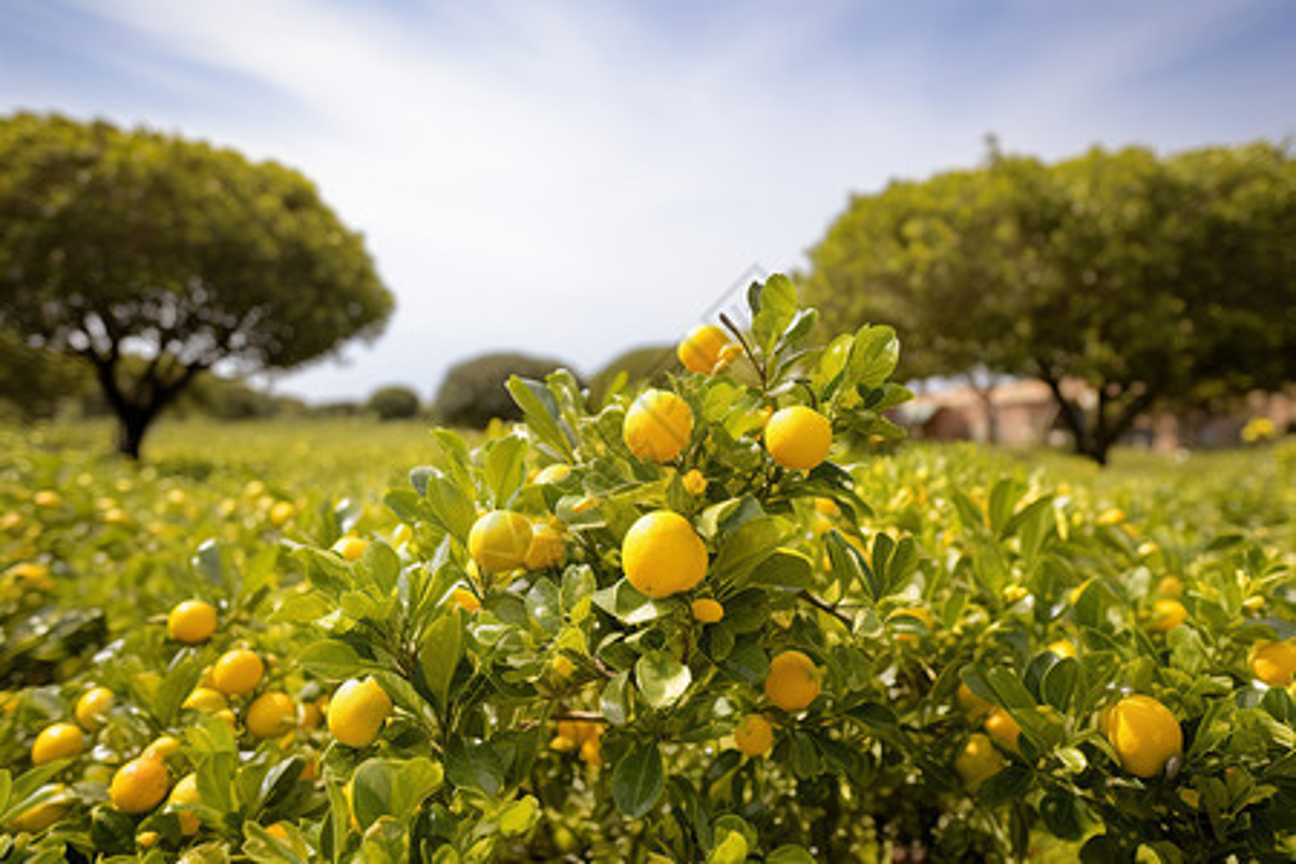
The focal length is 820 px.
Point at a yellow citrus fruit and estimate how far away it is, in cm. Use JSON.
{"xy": [663, 554], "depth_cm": 45.5}
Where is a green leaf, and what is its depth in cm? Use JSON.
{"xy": [442, 658], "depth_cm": 48.9}
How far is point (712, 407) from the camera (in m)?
0.507
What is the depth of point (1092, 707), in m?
0.551
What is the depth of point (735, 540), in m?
0.491
